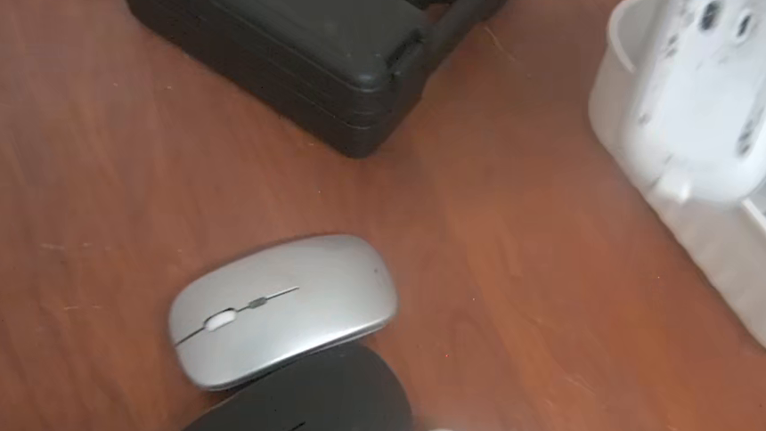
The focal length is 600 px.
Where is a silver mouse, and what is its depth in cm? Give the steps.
Position in the image: (305, 296)
Endpoints: (175, 347), (384, 264)
Size in the image = √((384 − 175)² + (347 − 264)²) = 225 px
True size ≈ 10.7 cm
Distance = focal length × true size ÷ size in the image = 600 × 10.7 ÷ 225 = 28.5 cm
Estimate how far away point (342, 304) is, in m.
0.295
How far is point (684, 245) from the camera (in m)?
0.370
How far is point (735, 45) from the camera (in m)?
0.213
